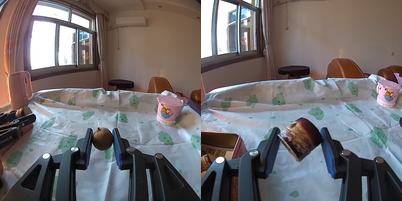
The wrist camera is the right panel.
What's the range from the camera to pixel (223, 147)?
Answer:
Roughly 19.0 cm from the viewpoint.
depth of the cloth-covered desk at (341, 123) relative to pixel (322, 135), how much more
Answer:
My estimate is 17.7 cm.
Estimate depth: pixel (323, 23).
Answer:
202.5 cm, roughly.
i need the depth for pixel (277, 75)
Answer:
Estimated at 245.0 cm.
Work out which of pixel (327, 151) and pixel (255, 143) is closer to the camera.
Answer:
Pixel (327, 151), I think.
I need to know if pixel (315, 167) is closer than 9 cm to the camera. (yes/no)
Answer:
No
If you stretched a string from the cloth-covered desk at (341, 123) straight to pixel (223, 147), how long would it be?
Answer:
Approximately 28.3 cm.
